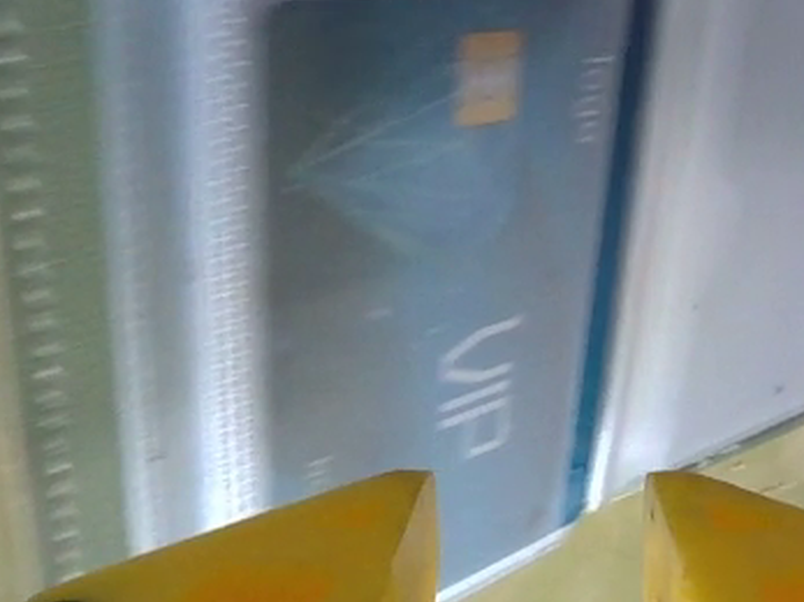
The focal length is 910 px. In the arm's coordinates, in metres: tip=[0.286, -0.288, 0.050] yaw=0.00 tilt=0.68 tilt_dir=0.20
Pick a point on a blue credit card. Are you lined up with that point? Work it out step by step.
Blue credit card: pixel (439, 248)
Going straight down, the gripper lands at: (420, 357)
Gap right in the picture ≈ 0.003 m
Gap up in the picture ≈ 0.015 m
Picture right, in the arm's axes = (cos(yaw), sin(yaw)) = (cos(0.00), sin(0.00)) = (1.000, 0.000)
Picture up, in the arm's axes = (-sin(yaw), cos(yaw)) = (0.000, 1.000)
Move = gap right × picture right + gap up × picture up = 0.003 × (1.000, 0.000) + 0.015 × (0.000, 1.000) = (0.003, 0.015) m
Goal = tip + move = (0.286, -0.288) + (0.003, 0.015) = (0.289, -0.273) m
Distance to move = √(0.003² + 0.015²) = 0.015 m
Lined up (within 0.02 m)? 0.015 < 0.02, so yes
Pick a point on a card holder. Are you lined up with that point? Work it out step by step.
Card holder: pixel (784, 202)
Going straight down, the gripper lands at: (420, 357)
Gap right in the picture ≈ 0.075 m
Gap up in the picture ≈ 0.000 m
Picture right, in the arm's axes = (cos(yaw), sin(yaw)) = (cos(0.00), sin(0.00)) = (1.000, 0.000)
Picture up, in the arm's axes = (-sin(yaw), cos(yaw)) = (0.000, 1.000)
Move = gap right × picture right + gap up × picture up = 0.075 × (1.000, 0.000) + 0.000 × (0.000, 1.000) = (0.075, 0.000) m
Goal = tip + move = (0.286, -0.288) + (0.075, 0.000) = (0.361, -0.288) m
Distance to move = √(0.075² + 0.000²) = 0.075 m
Lined up (within 0.02 m)? 0.075 ≥ 0.02, so no
